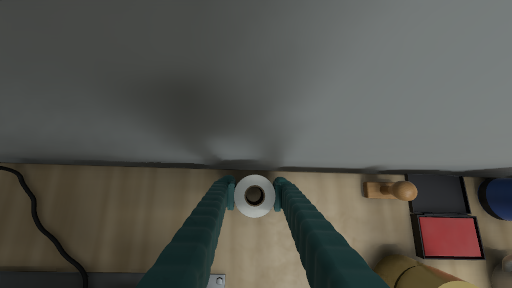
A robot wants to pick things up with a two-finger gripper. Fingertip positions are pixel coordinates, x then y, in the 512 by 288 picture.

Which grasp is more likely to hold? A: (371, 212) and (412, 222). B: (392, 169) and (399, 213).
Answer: B

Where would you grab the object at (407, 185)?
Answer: [[391, 175], [396, 206]]

